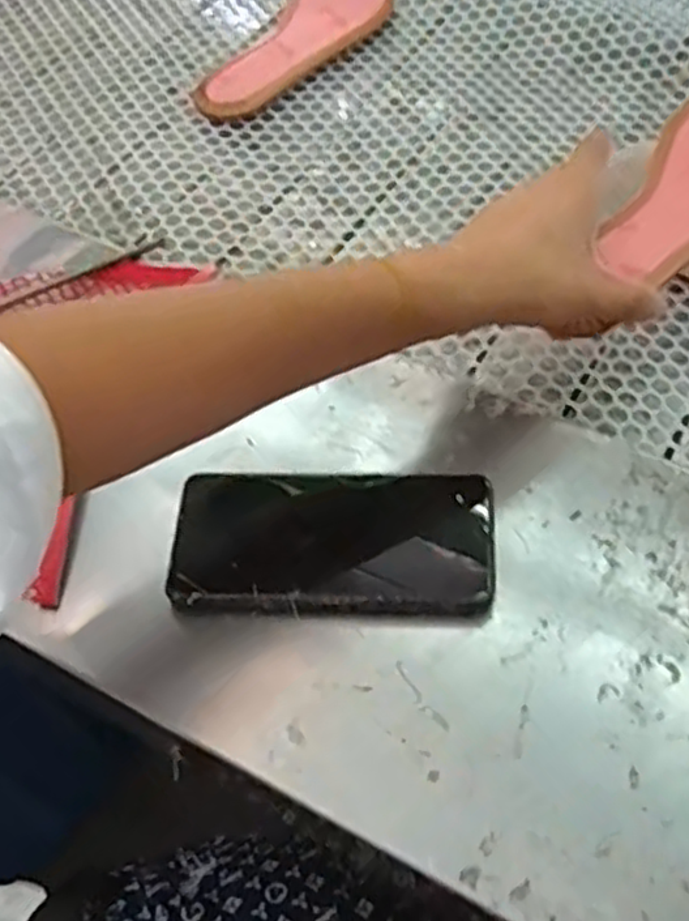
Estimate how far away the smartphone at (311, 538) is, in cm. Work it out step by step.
Edges: (172, 542), (496, 550)
Physical size across the view ≈ 16.7 cm
Size in the image = √((496 - 172)² + (550 - 542)²) = 324 px
Focal length ≈ 850 px
Depth = focal length · physical size / size in the image = 850 · 16.7 / 324 = 43.8 cm
